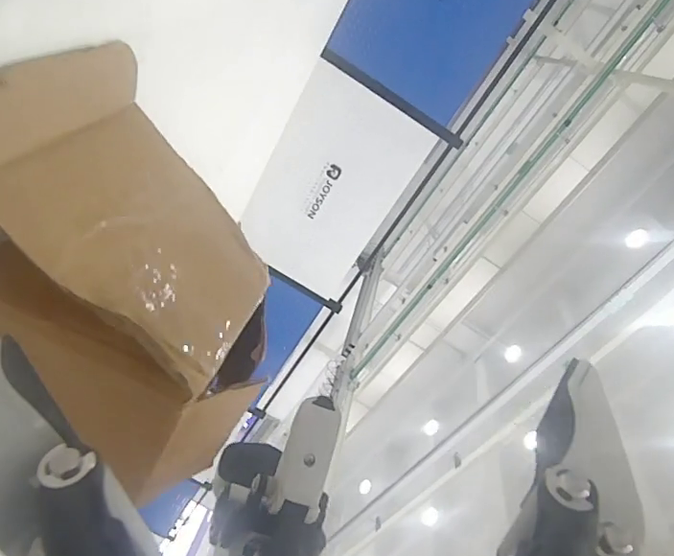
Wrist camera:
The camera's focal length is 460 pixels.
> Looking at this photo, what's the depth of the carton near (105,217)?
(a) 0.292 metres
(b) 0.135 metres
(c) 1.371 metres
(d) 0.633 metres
b
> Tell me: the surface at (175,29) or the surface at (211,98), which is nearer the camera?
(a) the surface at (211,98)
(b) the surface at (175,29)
b
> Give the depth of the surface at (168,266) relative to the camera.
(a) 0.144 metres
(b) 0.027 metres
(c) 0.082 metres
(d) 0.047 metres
a
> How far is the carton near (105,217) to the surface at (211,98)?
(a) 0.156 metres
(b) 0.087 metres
a
